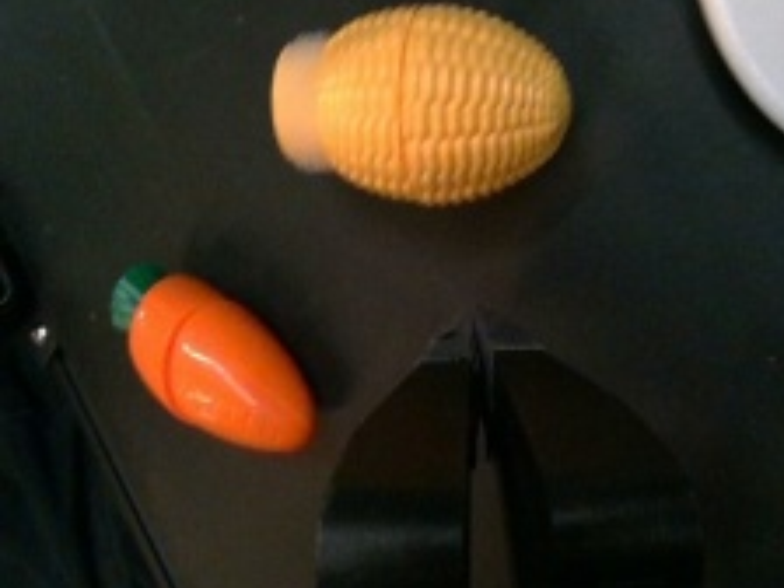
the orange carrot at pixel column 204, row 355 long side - 3 in
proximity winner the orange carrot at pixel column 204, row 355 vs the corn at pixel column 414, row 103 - the corn
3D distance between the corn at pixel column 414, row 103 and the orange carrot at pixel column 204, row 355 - 4 in
